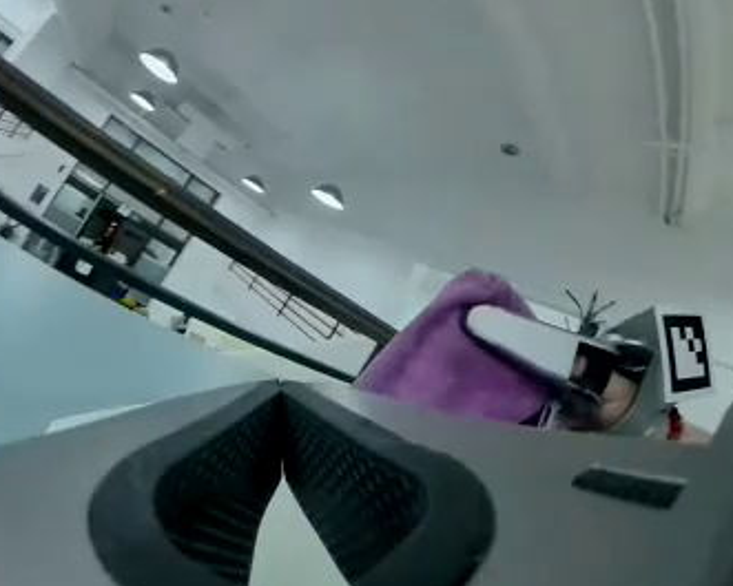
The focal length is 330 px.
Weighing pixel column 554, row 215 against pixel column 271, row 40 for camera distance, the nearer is pixel column 271, row 40.
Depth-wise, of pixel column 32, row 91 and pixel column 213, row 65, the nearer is pixel column 32, row 91.
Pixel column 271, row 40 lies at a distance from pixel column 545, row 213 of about 13.4 ft.
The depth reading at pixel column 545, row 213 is 13.4 ft.
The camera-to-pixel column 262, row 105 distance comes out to 14.8 ft.
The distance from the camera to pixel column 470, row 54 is 8.6 ft.
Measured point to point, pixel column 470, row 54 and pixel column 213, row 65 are 12.2 ft apart.
